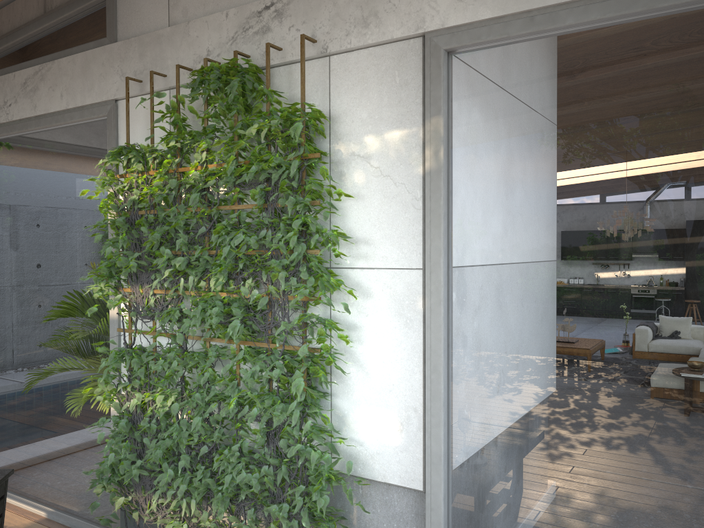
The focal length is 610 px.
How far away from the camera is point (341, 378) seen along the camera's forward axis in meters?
2.78

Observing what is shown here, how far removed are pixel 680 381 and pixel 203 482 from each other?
2.18 m

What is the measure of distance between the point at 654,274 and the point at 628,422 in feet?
1.74

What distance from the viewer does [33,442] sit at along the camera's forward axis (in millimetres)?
4179

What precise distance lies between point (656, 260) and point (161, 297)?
2.40m

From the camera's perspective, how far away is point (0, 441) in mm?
4406

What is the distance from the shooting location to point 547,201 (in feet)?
7.52

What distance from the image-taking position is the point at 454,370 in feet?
8.23

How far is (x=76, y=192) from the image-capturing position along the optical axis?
3855mm

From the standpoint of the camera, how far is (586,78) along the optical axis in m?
2.21

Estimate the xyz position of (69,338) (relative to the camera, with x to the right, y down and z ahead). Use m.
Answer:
(-1.82, 0.48, 3.93)

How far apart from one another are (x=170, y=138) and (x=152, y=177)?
0.30 meters

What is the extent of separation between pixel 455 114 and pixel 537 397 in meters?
1.16

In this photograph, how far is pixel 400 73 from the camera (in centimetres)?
259

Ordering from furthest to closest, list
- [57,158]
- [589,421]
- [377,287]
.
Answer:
1. [57,158]
2. [377,287]
3. [589,421]

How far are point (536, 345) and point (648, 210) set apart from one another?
631mm

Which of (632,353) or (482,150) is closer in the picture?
(632,353)

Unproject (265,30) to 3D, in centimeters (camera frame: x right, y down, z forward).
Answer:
(-42, -112, 293)

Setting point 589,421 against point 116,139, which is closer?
point 589,421

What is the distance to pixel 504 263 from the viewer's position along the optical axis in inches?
93.9

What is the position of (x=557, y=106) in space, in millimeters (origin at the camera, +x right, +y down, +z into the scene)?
(765, -584, 2265)

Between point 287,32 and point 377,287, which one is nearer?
point 377,287

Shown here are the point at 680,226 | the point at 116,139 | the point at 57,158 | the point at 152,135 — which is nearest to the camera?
the point at 680,226
